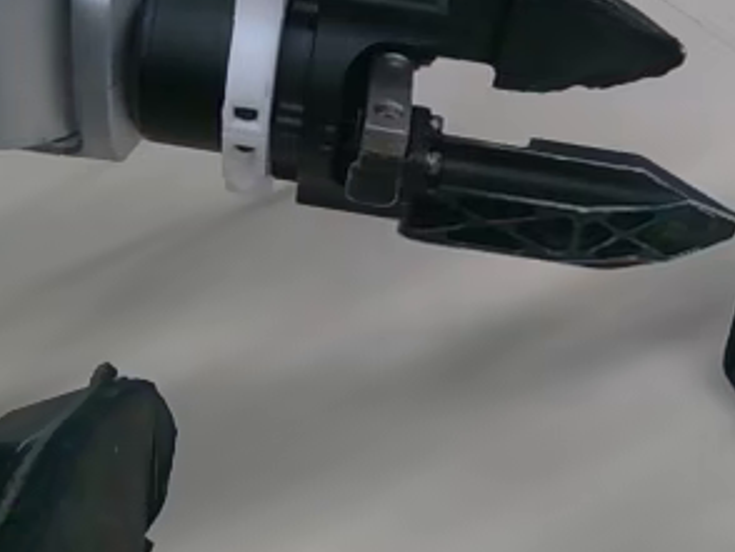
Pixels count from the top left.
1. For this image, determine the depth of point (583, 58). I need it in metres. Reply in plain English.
0.266 metres or so.
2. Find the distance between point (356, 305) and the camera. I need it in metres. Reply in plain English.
0.338 metres.
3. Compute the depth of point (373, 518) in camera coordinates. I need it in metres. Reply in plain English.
Maybe 0.279 metres.
